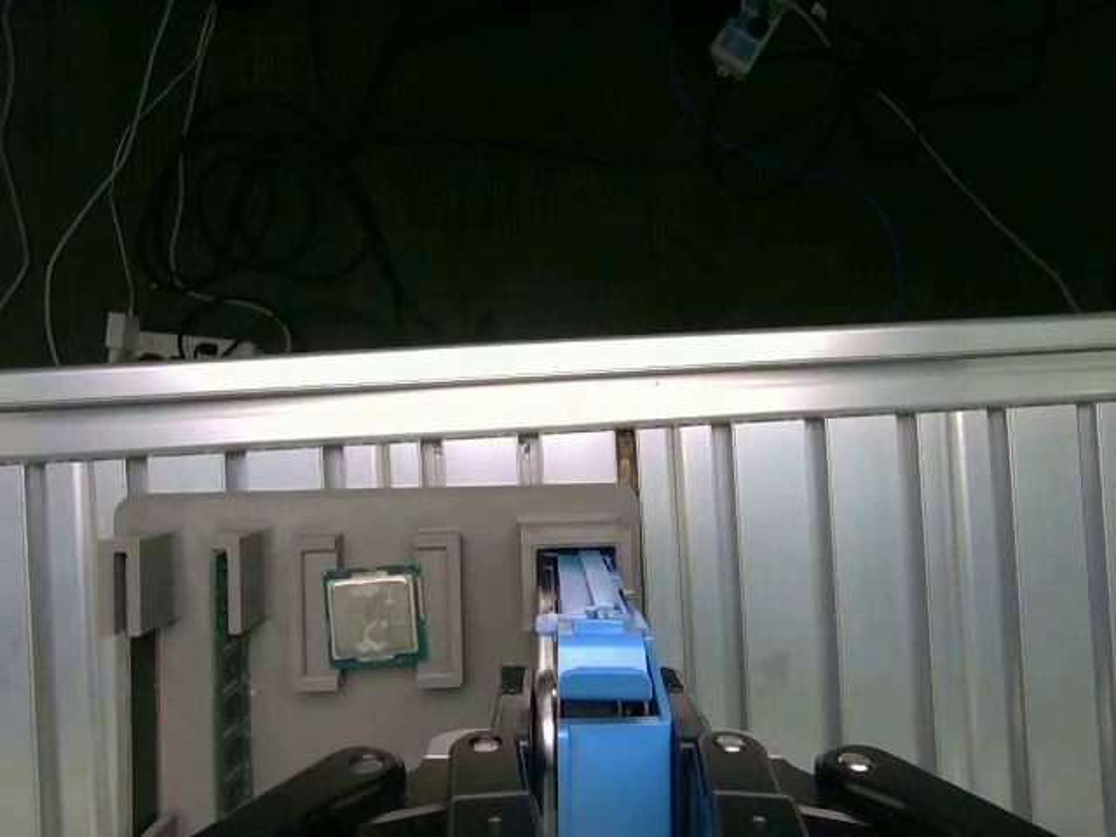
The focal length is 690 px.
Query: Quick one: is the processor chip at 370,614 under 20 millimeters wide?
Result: nope
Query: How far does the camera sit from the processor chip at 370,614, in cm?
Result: 25.9 centimeters
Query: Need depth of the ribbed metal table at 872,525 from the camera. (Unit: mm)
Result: 289 millimeters
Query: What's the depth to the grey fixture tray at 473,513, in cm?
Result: 27.3 centimeters
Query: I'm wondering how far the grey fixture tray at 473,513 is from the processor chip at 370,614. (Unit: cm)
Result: 5.4 centimeters
